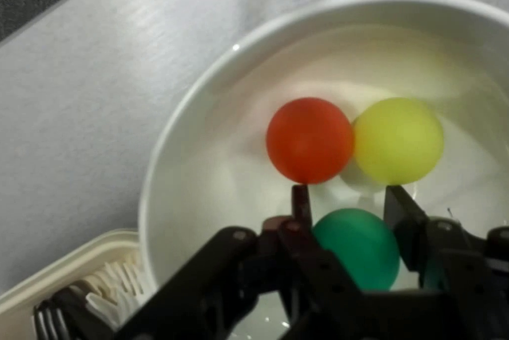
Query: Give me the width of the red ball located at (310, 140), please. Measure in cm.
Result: 4 centimeters
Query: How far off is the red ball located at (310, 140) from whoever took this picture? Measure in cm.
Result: 16 centimeters
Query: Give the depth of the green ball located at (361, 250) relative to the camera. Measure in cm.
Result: 15 centimeters
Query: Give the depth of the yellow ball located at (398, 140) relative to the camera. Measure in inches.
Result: 7 inches
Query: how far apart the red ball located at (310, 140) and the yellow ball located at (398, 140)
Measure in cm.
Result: 4 centimeters
